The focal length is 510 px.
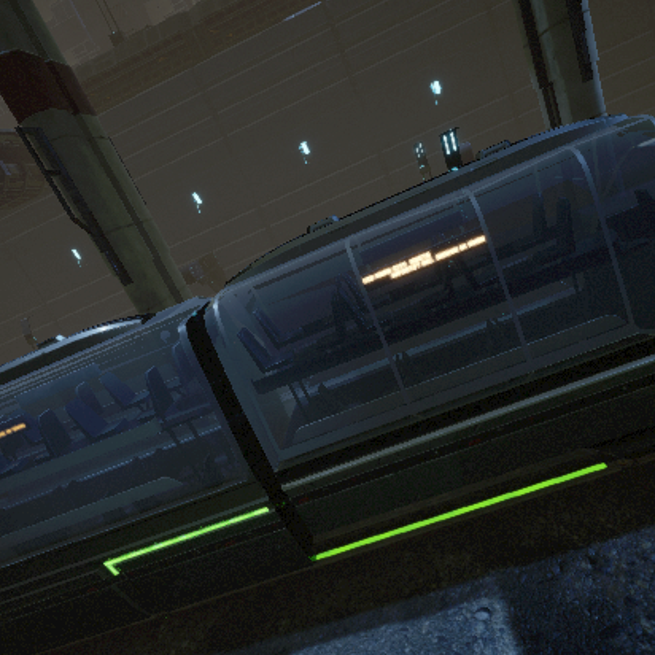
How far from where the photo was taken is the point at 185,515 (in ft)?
27.8

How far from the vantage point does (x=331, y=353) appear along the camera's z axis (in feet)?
25.0

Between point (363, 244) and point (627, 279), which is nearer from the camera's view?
point (627, 279)

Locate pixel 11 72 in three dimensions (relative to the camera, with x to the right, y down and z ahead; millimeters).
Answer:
(-6137, -4908, 11145)

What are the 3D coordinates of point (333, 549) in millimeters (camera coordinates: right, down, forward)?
(127, 4640, 10145)

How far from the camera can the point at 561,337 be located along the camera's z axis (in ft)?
23.8

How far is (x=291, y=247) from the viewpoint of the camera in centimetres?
811

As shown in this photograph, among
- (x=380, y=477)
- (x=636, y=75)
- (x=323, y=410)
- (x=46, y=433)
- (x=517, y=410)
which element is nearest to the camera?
(x=517, y=410)

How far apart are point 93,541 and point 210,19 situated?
21.6 m

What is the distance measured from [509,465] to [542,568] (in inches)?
74.1

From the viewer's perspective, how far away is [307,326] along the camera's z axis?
32.5ft

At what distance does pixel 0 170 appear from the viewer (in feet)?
70.5

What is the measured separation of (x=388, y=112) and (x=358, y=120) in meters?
1.34

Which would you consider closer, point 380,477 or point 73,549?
point 380,477

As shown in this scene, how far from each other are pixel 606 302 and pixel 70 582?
1113cm

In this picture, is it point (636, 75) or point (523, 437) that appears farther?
point (636, 75)

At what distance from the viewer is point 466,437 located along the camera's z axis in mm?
7602

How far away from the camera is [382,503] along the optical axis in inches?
321

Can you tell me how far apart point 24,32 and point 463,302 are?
10.9 metres

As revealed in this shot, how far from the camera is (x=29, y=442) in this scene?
1027cm

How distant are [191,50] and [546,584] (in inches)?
943

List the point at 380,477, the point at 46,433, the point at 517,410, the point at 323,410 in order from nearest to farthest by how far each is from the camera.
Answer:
the point at 517,410, the point at 380,477, the point at 46,433, the point at 323,410

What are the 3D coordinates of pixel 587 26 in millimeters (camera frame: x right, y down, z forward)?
(4994, -5676, 10049)
